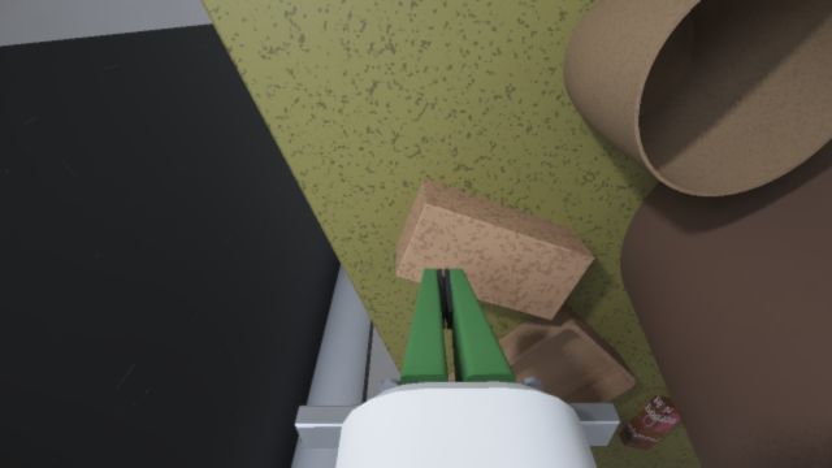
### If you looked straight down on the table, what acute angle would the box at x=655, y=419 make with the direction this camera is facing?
23°.

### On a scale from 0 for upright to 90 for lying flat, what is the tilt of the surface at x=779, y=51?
2°.

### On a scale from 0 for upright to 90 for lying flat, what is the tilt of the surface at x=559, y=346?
90°.

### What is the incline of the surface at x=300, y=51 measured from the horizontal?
0°.

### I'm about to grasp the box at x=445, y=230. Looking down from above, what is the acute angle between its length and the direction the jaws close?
21°.

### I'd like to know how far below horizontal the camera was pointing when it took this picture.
60°.

